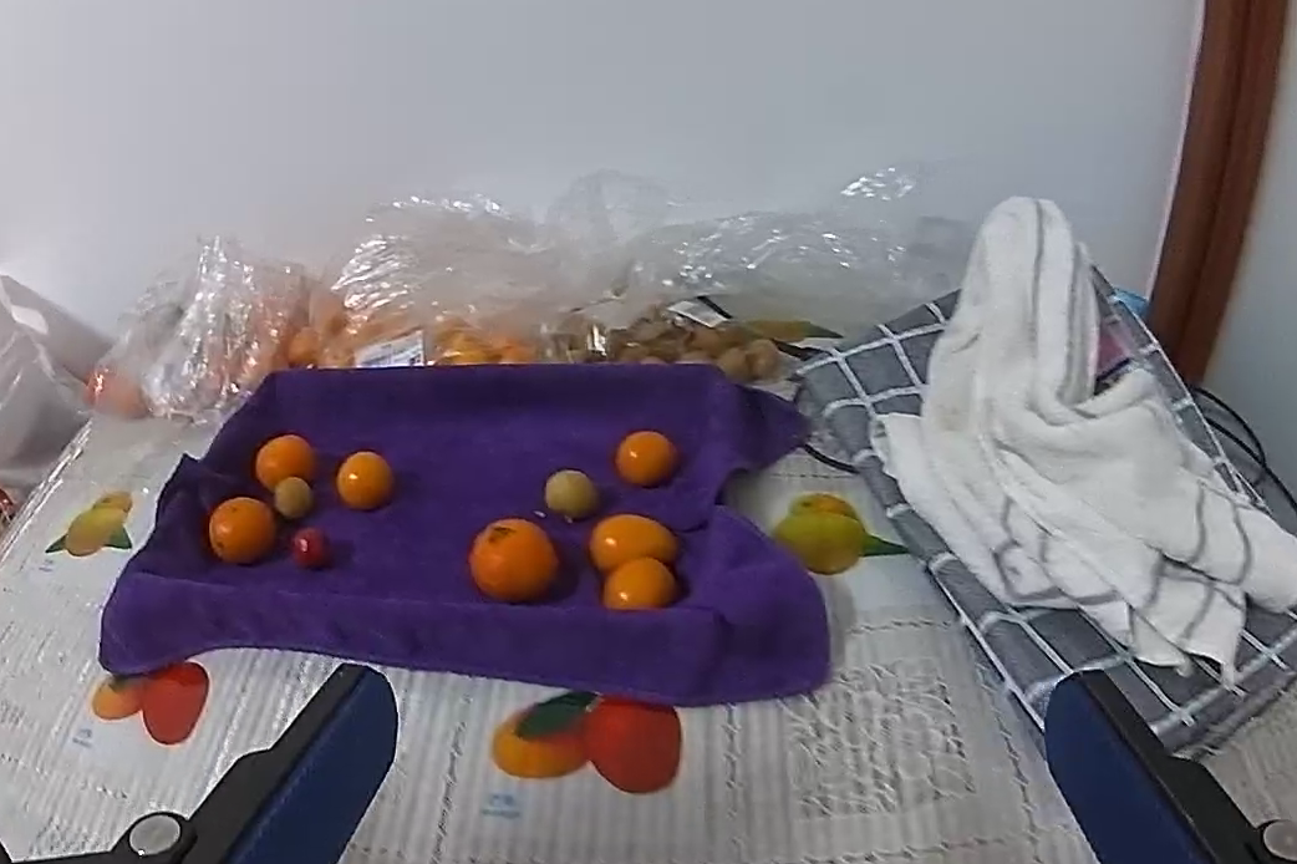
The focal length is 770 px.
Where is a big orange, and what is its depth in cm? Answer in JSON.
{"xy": [515, 564], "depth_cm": 35.5}
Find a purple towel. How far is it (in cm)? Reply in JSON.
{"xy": [473, 441], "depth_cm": 47.6}
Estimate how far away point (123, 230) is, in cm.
54.1
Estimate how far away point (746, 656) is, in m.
0.332
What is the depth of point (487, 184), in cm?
54.3
